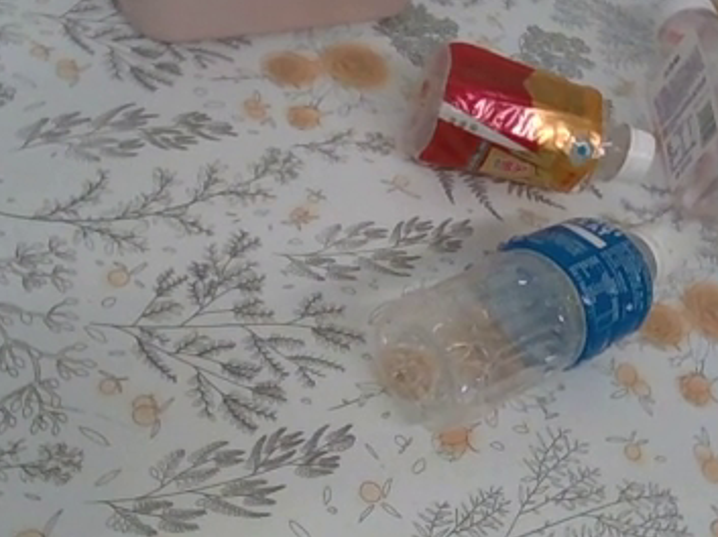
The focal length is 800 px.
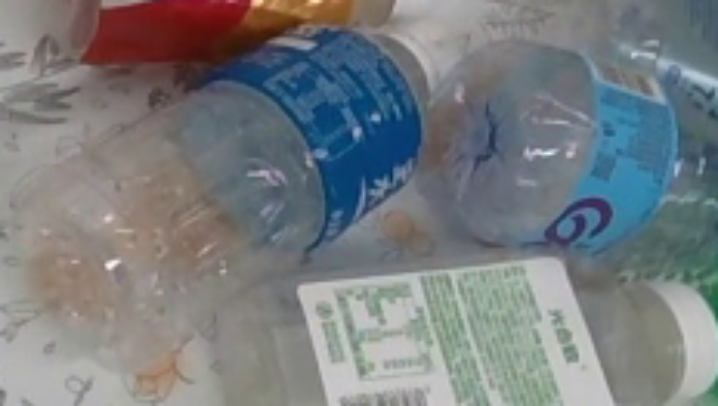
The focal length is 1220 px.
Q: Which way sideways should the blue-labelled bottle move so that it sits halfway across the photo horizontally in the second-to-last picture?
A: Left.
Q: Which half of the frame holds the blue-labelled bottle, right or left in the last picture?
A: Left.
